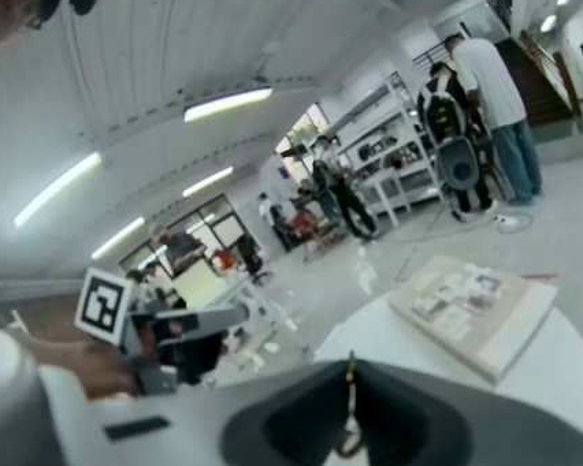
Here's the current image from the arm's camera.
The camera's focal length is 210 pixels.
> which is nearer, pixel (455,283) or pixel (169,215)
Pixel (455,283)
> how far between pixel (455,283) and pixel (361,345)
Use metres.
0.23 metres
> How far away does pixel (294,86) sit from the point where this was shot, in metres?
3.32 metres
> Does pixel (496,220) or pixel (361,345) sit farther from the camera?
Pixel (496,220)
> Could you tell me how far apart pixel (496,220) and pixel (218,161) really are, in metres?
5.05 metres
> what is distance of pixel (218,161) to the camera
Use metres.
4.66 metres
